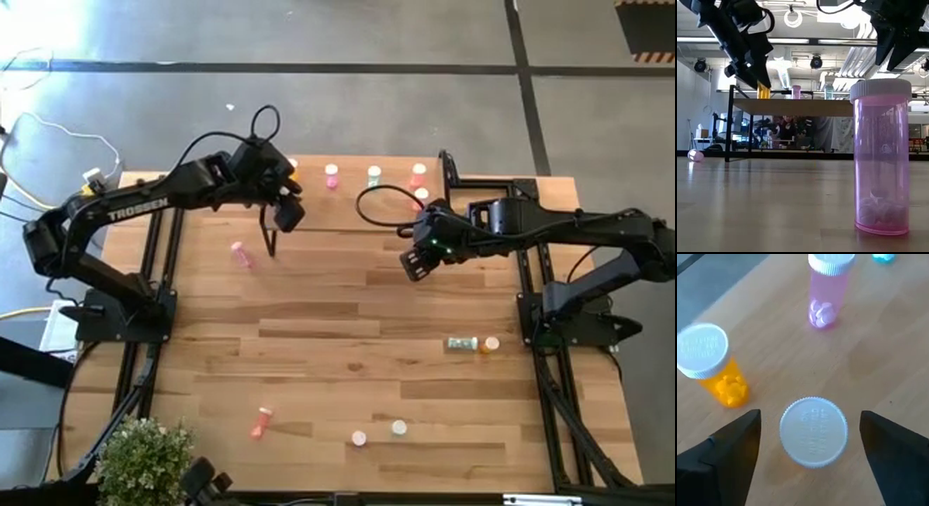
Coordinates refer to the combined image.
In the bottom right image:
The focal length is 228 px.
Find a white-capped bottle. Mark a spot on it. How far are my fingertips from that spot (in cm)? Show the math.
Where the fingertips would meet: pixel (815, 421), depth ≈ 11.0 cm
White-capped bottle: pixel (813, 431), depth ≈ 8.5 cm
Ahead = object depth - fingertip depth = 8.5 - 11.0 = -2.5 cm
Right of the fingertips ≈ -0.3 cm
Down from the fingertips ≈ -0.1 cm
Total distance = √(ahead² + right² + down²) = √((-2.5)² + (-0.3)² + (-0.1)²) = 2.5 cm
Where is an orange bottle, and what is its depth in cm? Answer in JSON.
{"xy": [713, 369], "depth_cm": 10.1}
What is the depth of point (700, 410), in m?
0.154
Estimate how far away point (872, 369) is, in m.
0.162
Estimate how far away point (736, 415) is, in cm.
15.2
